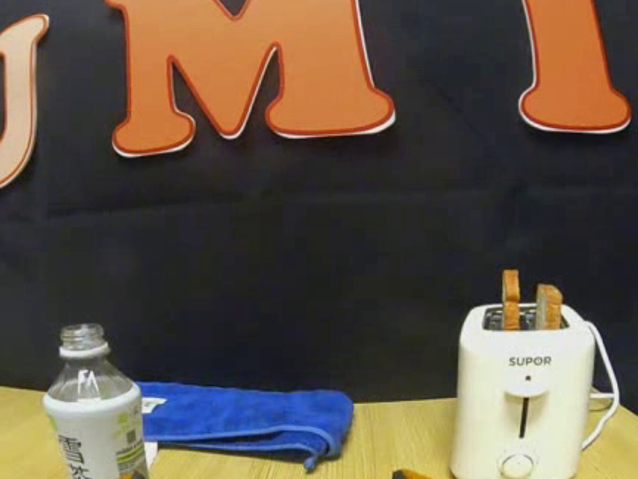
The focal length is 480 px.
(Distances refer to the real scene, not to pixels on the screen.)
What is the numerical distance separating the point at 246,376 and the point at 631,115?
0.557 meters

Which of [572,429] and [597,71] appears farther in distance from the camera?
[597,71]

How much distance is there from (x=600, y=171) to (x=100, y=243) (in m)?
0.580

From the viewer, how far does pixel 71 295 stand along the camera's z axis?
1.797 ft

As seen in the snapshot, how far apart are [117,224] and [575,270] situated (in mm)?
523

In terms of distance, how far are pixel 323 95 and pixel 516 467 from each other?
42.6 centimetres

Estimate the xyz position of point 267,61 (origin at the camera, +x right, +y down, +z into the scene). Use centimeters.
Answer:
(-5.0, -21.7, 46.9)

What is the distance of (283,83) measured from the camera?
18.47 inches

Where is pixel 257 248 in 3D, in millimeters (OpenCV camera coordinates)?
(-66, 11, 501)

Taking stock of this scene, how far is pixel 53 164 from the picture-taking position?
52.7cm

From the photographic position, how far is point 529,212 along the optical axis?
45.2 cm

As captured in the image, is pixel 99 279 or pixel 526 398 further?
pixel 99 279

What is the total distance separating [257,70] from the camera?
0.472 metres

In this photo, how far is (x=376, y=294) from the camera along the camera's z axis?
0.491 m

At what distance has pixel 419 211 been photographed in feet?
1.541

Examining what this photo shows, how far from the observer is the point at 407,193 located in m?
0.469

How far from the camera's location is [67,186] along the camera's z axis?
527mm

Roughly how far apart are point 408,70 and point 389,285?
25.5 centimetres

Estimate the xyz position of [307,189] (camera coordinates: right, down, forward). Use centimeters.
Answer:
(-1.1, -5.9, 48.4)

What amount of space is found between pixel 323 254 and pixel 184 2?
1.231 feet

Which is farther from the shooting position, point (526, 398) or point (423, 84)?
point (423, 84)
